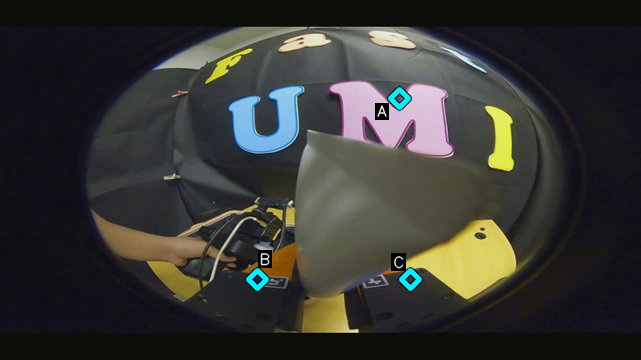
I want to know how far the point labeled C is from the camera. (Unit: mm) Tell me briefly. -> It's 59 mm away.
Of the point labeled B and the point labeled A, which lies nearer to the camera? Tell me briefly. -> The point labeled B sits closer.
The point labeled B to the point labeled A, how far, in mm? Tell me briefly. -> Around 516 mm.
